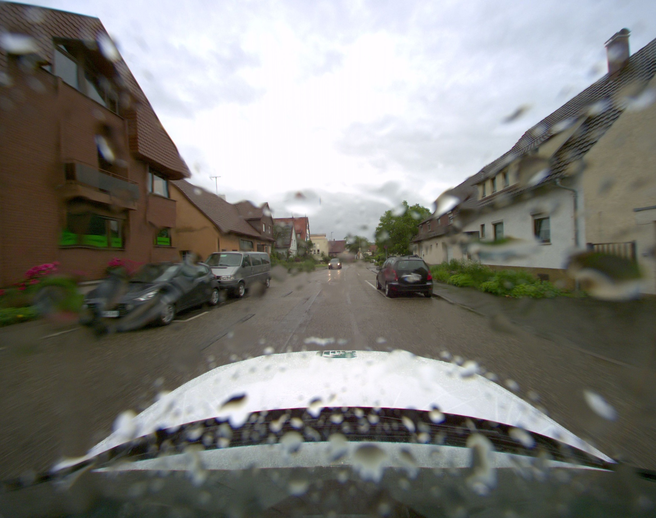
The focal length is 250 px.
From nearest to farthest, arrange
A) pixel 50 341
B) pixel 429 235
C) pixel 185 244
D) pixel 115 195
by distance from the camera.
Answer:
pixel 50 341 → pixel 115 195 → pixel 185 244 → pixel 429 235

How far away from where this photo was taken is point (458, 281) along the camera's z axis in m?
11.8

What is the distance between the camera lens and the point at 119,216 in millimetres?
10996

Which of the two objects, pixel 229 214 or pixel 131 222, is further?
pixel 229 214

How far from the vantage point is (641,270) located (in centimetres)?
673

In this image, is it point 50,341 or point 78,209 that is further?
point 78,209

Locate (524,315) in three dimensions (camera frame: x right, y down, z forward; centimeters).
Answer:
(486, 144, 621)

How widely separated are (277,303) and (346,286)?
5458 millimetres

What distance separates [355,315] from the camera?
654cm

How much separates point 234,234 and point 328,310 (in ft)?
59.3

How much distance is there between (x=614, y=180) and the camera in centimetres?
821

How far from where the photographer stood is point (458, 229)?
17.6 meters

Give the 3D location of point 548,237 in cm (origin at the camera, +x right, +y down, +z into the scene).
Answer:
(877, -82, 999)

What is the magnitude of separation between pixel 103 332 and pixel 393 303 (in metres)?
8.15

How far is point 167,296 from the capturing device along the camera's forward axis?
5.70 metres

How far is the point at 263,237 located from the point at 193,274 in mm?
22544

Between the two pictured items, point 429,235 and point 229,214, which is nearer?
point 429,235

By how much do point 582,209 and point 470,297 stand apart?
4.69 meters

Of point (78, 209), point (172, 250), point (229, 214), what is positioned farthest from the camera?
point (229, 214)

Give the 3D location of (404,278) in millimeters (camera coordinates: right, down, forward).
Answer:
(2735, 783, 9381)

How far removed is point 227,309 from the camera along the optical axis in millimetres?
7526

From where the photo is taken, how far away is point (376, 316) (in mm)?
6479

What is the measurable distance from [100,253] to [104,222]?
206 centimetres
